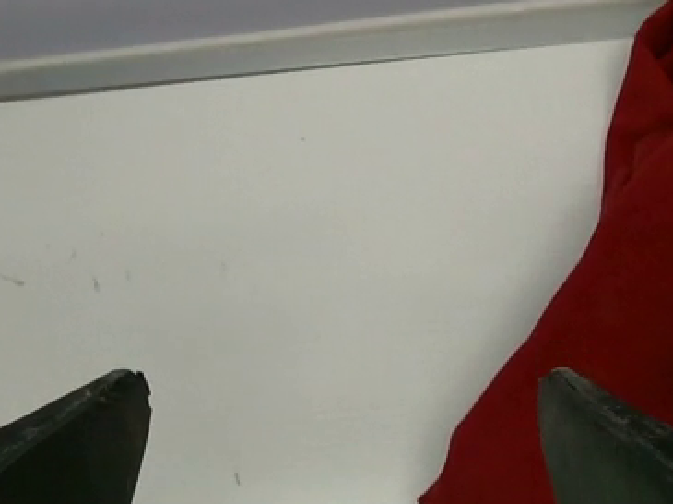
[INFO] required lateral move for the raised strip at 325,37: left
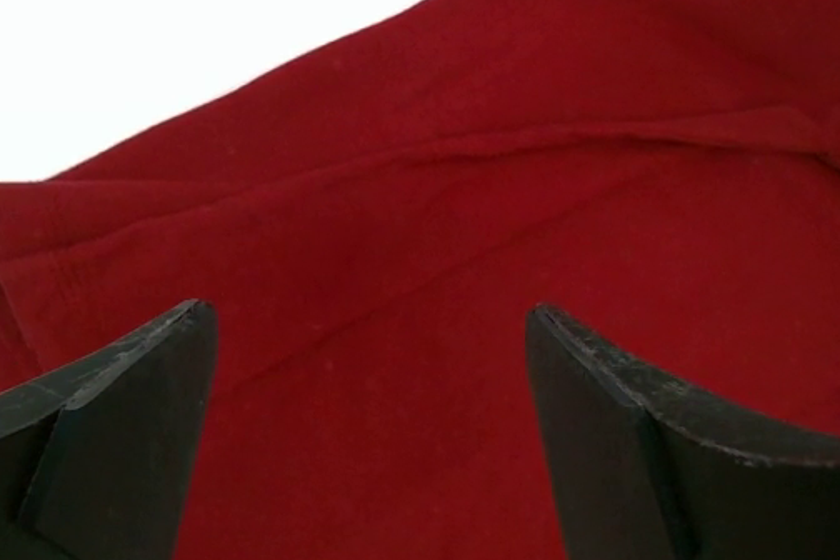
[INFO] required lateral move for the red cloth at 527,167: right
